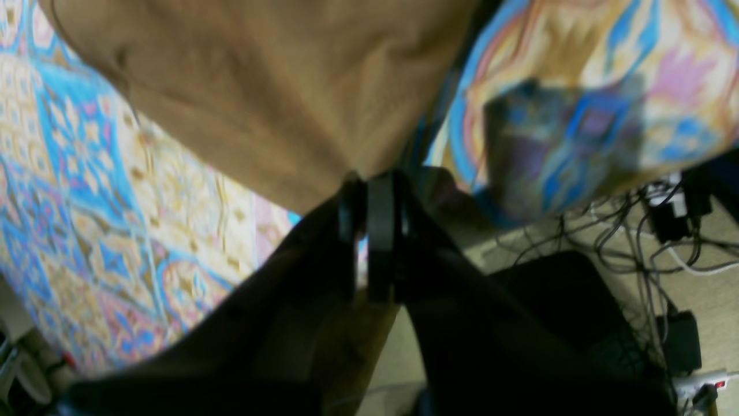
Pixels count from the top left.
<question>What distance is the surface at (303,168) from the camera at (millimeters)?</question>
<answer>133</answer>
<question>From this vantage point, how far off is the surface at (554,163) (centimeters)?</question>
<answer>10.7</answer>
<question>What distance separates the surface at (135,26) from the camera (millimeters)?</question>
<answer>130</answer>
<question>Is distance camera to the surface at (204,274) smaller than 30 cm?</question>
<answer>yep</answer>
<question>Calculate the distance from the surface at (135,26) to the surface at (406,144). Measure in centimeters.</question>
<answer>12.5</answer>
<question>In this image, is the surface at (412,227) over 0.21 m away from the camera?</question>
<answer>nope</answer>
